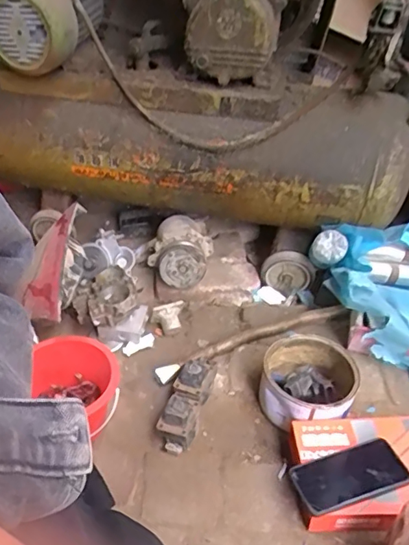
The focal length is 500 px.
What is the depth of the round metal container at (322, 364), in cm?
85.6
